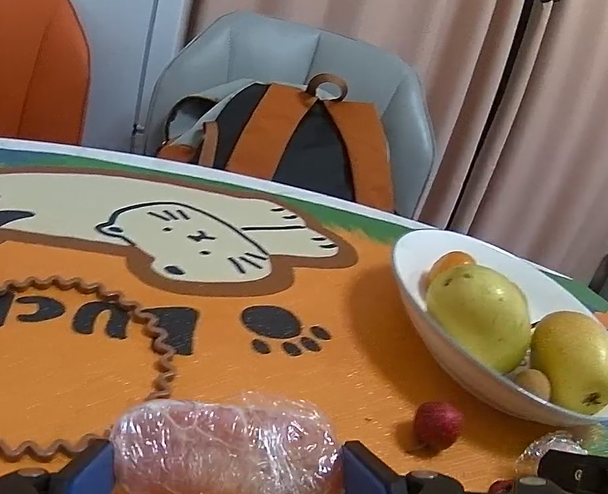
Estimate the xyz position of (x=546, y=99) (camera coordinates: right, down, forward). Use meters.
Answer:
(0.850, -0.535, 1.535)

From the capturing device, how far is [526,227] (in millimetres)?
1780

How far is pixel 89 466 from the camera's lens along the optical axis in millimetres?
110

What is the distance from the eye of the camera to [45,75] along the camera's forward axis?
0.824 m

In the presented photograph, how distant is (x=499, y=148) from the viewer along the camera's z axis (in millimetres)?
1605

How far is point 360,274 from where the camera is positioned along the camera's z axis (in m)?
0.381

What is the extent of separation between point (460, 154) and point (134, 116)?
1072 mm

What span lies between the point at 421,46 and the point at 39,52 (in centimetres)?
111.2

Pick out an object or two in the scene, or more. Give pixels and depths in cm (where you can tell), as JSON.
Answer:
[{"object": "bowl", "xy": [419, 294]}, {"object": "wavy brown band", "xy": [162, 367]}, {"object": "backpack", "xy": [302, 140], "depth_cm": 74.1}]

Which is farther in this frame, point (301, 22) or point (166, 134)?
point (301, 22)

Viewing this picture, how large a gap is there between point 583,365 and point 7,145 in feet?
1.712

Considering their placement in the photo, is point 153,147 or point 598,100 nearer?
point 153,147

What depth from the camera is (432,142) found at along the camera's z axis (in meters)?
0.819

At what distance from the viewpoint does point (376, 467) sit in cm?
11.7

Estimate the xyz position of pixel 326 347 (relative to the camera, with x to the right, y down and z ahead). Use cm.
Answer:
(1.3, 5.8, 28.7)

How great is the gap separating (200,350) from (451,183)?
1.540 m

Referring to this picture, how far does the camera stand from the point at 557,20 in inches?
55.18

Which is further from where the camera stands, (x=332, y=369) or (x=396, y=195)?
(x=396, y=195)
